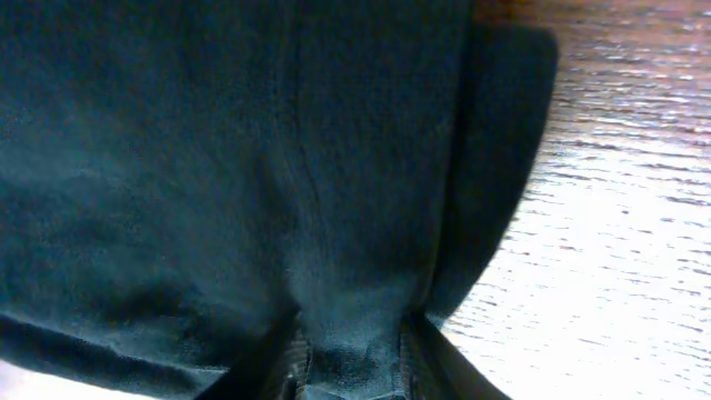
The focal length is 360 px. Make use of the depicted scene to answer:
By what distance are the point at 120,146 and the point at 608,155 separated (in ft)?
0.344

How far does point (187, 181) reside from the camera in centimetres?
8.7

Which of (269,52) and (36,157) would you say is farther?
(36,157)

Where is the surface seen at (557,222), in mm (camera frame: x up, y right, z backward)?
(-5, 42, -73)

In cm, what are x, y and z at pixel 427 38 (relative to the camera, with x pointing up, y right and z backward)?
(2.7, 1.3, -6.0)

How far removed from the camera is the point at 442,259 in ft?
0.269

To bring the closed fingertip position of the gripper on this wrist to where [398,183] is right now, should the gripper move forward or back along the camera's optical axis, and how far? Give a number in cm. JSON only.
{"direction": "back", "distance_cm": 2.1}

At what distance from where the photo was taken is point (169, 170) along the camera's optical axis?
8.7 cm

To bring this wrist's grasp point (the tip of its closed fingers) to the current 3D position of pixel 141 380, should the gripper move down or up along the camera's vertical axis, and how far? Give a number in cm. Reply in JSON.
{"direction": "down", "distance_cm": 3.2}

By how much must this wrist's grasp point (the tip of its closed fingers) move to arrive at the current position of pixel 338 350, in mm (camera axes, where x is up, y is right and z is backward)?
(-8, -4, -6)

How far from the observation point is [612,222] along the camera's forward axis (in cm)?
7.0

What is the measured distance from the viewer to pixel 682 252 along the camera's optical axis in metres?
0.069

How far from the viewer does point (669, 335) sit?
0.079 metres

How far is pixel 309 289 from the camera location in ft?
0.299

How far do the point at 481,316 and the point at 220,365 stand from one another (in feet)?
0.269

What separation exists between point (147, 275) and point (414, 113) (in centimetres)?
9.2

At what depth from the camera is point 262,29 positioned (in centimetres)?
6.7

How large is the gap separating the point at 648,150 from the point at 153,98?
9.7cm

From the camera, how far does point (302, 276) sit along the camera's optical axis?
0.295ft

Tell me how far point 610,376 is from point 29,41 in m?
0.159

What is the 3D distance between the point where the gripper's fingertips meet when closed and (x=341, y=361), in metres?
0.015

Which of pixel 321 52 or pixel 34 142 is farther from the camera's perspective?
pixel 34 142

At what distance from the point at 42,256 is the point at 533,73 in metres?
0.147

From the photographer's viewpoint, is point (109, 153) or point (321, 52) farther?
point (109, 153)

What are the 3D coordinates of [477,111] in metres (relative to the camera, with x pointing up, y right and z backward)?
(0.016, 0.023, -0.065)
